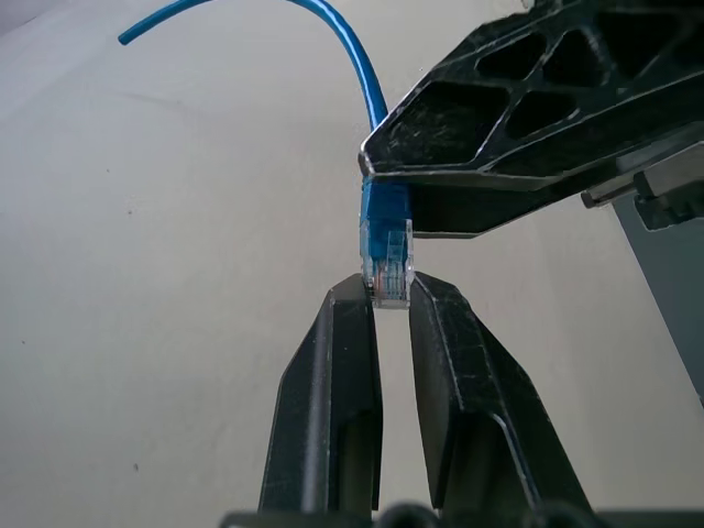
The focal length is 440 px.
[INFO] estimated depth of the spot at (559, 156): 71 millimetres
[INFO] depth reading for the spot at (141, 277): 172 millimetres
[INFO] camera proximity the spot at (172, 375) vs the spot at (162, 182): The spot at (172, 375)
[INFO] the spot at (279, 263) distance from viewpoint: 185 millimetres
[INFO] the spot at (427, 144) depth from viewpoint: 82 millimetres
